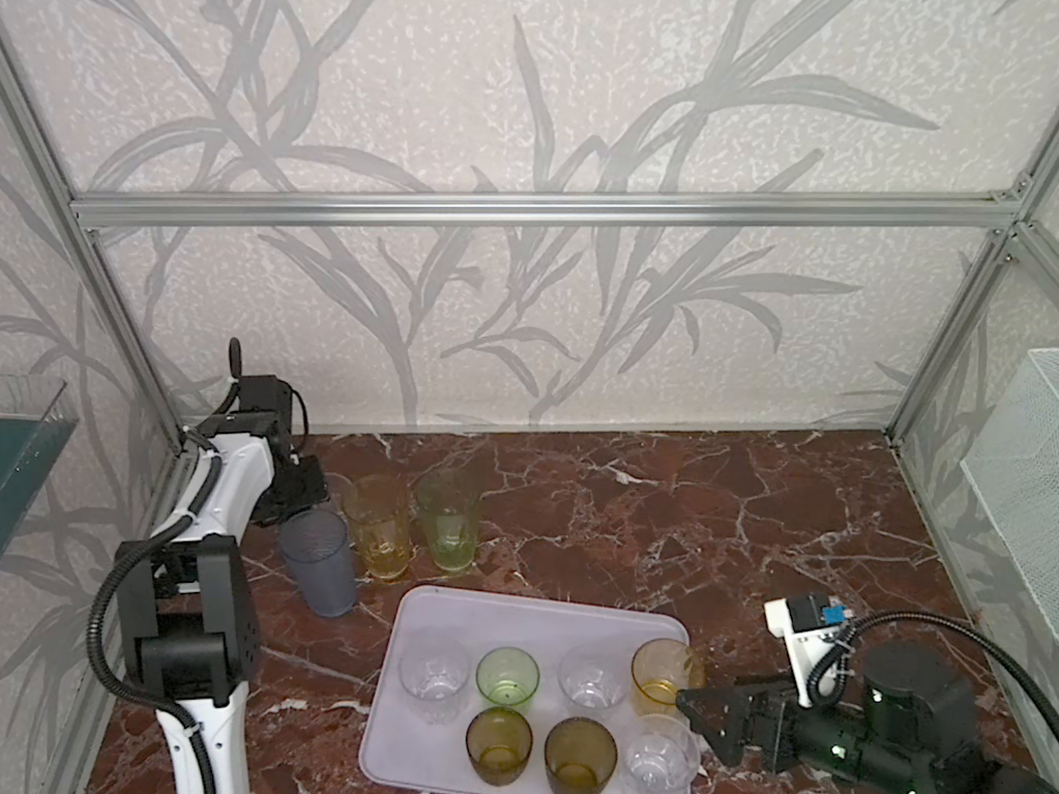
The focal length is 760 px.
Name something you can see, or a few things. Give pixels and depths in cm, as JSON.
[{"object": "small yellow cup", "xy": [655, 678], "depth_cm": 92.9}, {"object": "small green cup", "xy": [505, 675], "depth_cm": 93.0}, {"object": "clear faceted cup", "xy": [435, 676], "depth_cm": 95.2}, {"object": "clear cup", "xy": [592, 682], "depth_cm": 95.5}, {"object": "tall blue frosted cup", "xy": [322, 556], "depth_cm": 91.5}, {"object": "tall green plastic cup", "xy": [451, 522], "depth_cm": 100.3}]
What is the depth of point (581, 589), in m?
1.056
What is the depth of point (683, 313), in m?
1.124
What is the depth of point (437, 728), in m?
0.920
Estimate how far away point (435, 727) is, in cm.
92.2
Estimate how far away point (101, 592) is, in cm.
54.2
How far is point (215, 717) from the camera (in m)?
0.622
